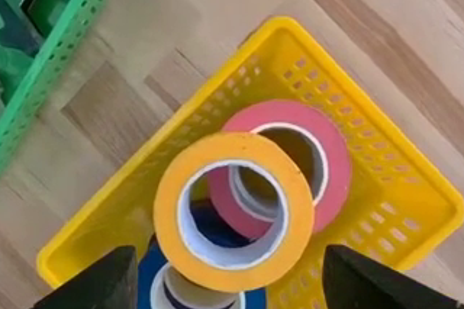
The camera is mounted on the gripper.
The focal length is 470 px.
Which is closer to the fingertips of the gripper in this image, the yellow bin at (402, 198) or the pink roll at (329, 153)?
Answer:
The pink roll.
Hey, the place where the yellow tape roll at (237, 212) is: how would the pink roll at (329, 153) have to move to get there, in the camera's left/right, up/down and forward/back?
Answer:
Left: 38 millimeters, down: 25 millimeters, forward: 7 millimeters.
